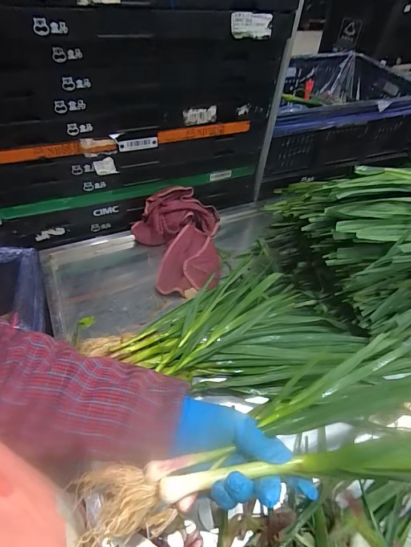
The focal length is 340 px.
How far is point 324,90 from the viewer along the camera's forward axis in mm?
1238

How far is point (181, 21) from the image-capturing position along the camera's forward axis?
53.9 centimetres

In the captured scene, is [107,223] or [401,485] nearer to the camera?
[401,485]

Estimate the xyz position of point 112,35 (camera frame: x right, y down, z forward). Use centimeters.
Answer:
(-14.7, -37.8, 53.7)

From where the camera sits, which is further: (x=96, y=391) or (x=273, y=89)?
(x=273, y=89)

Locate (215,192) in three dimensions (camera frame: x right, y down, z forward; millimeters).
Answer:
(26, -207, 868)

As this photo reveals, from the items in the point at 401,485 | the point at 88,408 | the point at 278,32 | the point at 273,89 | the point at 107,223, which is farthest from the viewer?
the point at 107,223

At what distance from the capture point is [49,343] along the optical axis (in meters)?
0.35

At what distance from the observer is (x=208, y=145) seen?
76.5cm

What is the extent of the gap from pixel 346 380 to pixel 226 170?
1.984 feet

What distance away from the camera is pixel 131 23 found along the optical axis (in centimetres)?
53.0

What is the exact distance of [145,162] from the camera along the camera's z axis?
730mm

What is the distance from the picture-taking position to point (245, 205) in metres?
0.92

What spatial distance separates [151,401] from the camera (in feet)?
1.11

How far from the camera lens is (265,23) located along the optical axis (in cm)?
58.7

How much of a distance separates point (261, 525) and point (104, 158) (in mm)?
679

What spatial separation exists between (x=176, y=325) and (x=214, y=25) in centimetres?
50.8

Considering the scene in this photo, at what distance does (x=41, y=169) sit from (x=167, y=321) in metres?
0.38

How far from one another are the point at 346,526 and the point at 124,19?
797mm

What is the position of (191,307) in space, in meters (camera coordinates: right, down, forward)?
(-0.027, 0.065, 0.645)

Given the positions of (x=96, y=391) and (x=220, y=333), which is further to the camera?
(x=220, y=333)

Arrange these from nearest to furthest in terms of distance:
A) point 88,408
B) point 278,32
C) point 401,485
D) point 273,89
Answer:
point 88,408, point 401,485, point 278,32, point 273,89

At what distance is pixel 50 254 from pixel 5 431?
0.50m
